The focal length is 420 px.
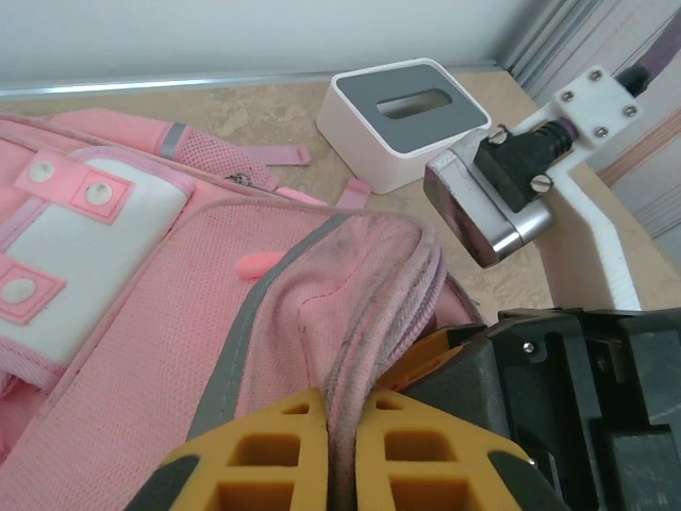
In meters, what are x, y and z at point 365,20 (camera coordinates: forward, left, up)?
(0.579, -0.040, 0.327)

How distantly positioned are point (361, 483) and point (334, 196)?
0.39 meters

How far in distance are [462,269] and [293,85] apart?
0.967ft

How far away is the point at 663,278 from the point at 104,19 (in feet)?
2.42

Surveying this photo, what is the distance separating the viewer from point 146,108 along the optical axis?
412mm

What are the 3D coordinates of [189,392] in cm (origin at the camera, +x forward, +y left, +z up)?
(18.3, 6.5, -6.0)

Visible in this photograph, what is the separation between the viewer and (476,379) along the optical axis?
99mm

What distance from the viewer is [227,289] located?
0.21m

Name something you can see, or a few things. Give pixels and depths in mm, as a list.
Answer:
- backpack [129, 352]: 193 mm

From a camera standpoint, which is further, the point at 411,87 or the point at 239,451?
the point at 411,87

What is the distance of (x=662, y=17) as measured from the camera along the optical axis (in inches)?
22.85

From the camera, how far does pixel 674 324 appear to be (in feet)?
0.34

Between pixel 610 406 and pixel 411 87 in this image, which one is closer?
pixel 610 406

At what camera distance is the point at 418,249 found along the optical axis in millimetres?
97

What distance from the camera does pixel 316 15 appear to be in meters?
0.53

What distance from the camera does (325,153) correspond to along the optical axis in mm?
460

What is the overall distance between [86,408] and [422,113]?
0.41 m

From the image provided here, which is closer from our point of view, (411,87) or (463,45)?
(411,87)
